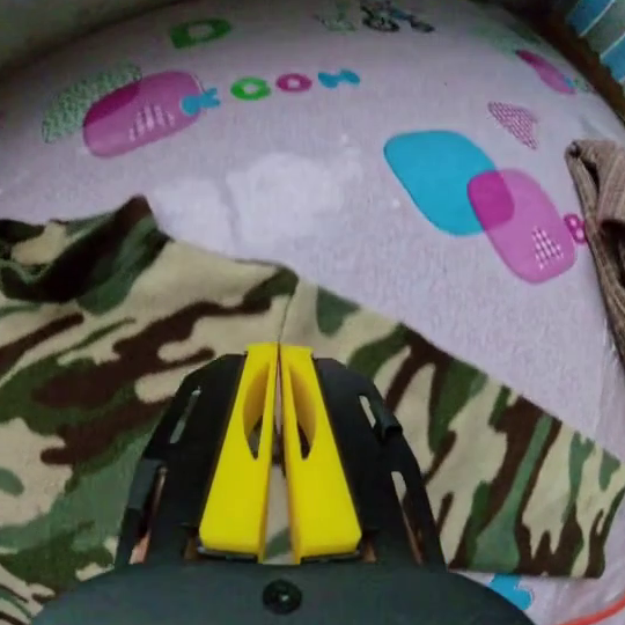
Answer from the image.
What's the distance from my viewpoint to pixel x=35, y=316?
186 mm
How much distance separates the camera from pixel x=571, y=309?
256 mm
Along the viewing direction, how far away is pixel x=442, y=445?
196 mm
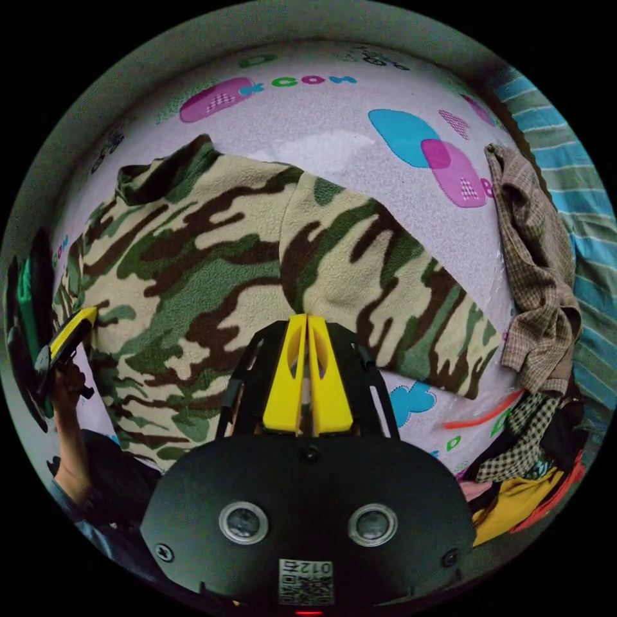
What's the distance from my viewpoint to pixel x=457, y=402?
206 mm
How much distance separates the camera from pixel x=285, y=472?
37 mm
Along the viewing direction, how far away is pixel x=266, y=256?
160 mm
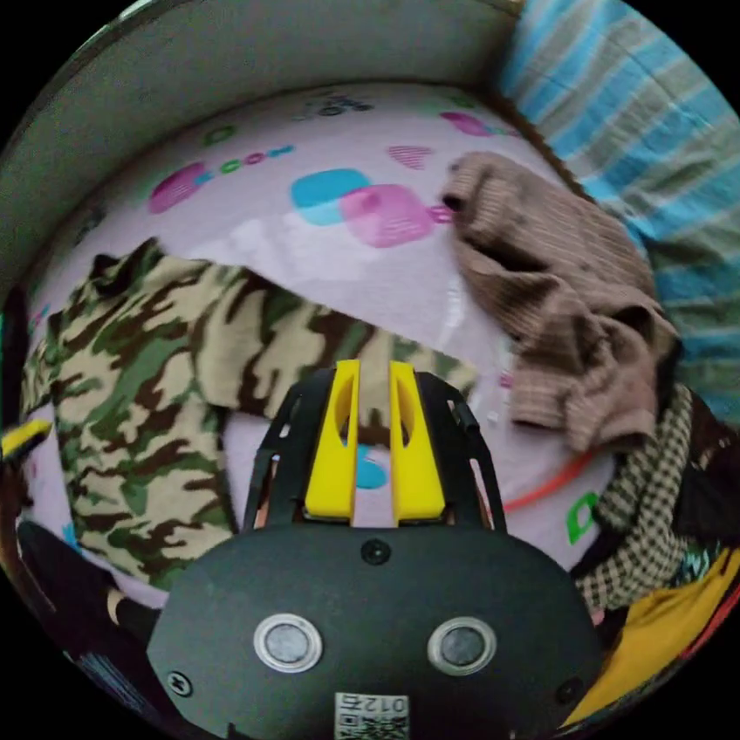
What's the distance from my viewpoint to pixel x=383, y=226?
297 mm
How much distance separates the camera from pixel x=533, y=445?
269 mm
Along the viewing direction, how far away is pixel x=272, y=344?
251 mm
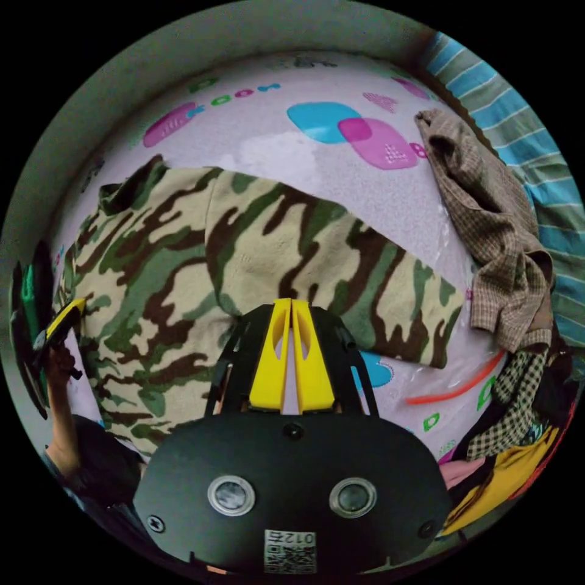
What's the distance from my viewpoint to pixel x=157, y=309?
172 mm
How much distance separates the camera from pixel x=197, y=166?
173 mm
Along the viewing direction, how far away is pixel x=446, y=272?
185 mm
